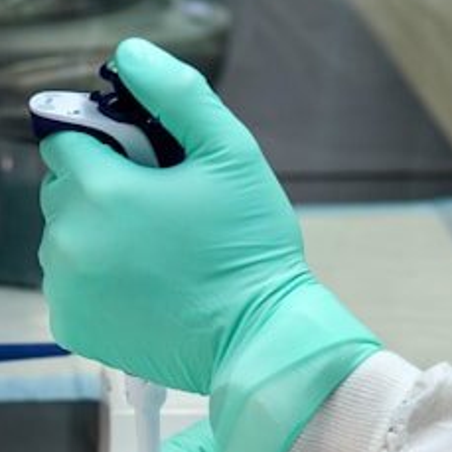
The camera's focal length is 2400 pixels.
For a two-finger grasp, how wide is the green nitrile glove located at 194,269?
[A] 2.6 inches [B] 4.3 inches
B

